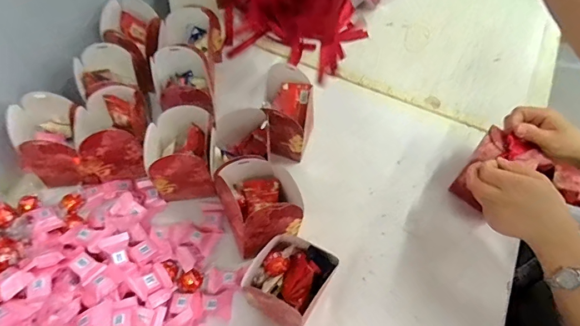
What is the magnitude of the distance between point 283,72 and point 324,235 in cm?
24.0

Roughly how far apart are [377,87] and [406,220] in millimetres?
257

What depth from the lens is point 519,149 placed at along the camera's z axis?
1.844 ft

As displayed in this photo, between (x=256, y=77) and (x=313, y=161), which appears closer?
(x=313, y=161)

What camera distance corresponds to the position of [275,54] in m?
0.76

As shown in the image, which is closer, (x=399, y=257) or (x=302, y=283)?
(x=302, y=283)

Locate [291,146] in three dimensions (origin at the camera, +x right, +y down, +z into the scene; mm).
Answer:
(3, -24, 617)

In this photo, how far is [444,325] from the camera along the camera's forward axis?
53.0cm

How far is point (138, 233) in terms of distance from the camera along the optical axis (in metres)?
0.56

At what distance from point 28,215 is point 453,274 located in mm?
580

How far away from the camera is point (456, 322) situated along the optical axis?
1.749 feet

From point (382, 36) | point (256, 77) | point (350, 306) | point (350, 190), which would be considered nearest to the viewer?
point (350, 306)

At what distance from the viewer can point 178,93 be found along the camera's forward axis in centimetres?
57.3

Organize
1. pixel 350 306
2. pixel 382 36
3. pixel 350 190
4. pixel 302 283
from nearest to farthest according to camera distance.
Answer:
1. pixel 302 283
2. pixel 350 306
3. pixel 350 190
4. pixel 382 36

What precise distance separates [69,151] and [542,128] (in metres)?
0.63

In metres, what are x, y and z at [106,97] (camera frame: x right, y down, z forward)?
(-0.248, -0.089, 0.569)

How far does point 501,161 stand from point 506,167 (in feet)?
0.04

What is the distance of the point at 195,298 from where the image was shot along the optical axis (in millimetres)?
538

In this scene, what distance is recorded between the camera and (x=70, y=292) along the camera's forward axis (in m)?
0.48

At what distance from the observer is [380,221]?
610 mm

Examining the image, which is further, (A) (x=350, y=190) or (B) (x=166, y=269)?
(A) (x=350, y=190)

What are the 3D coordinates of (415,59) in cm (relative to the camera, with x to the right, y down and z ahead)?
(22.9, -18.9, 77.0)

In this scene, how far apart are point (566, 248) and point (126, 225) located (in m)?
0.54
